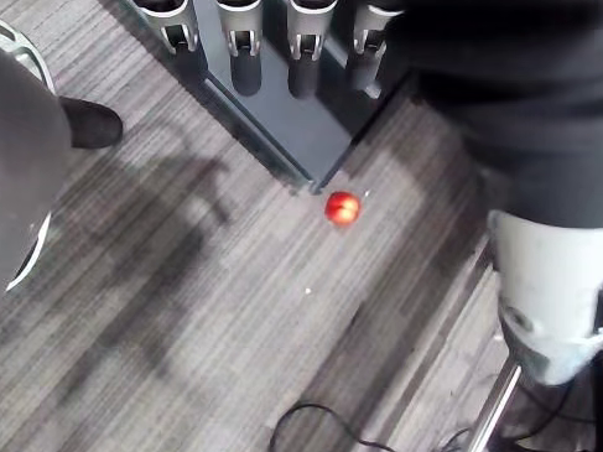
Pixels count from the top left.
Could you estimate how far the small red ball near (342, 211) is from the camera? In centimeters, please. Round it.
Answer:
about 69 cm
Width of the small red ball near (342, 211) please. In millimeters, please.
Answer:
about 61 mm
